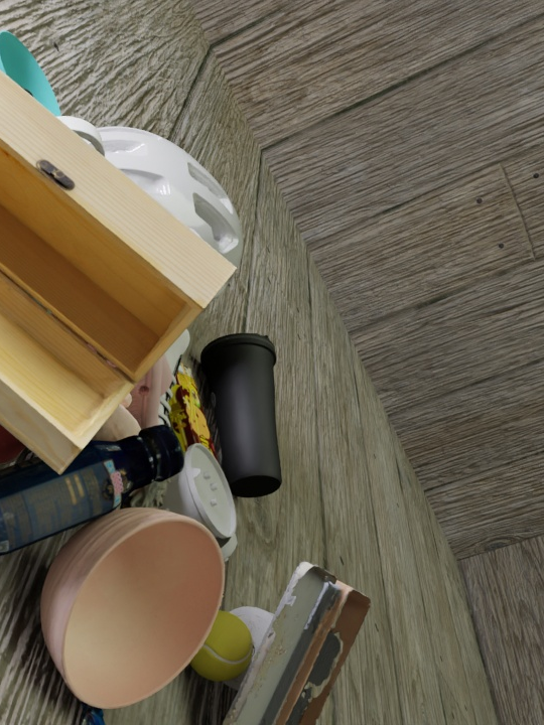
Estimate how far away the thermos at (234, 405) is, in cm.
125.3
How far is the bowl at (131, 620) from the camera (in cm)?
69.1
